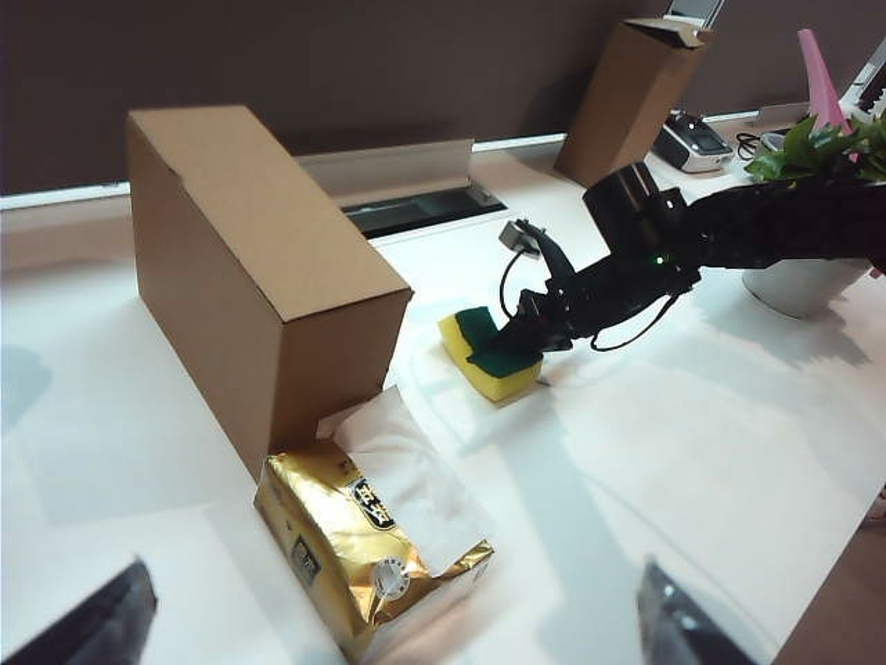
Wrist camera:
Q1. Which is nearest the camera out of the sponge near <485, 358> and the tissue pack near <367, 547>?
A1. tissue pack

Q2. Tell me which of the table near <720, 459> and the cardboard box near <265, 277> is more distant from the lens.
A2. table

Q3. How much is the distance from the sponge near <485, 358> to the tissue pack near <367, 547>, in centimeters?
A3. 26

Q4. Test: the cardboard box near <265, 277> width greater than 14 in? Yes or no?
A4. No.

